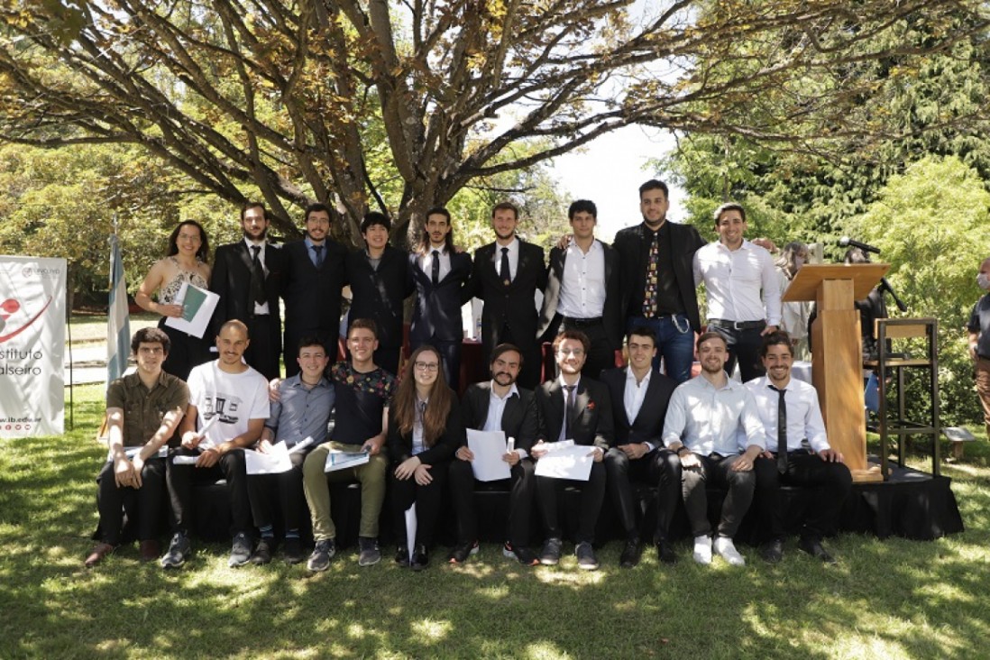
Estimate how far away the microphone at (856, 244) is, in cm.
555.9
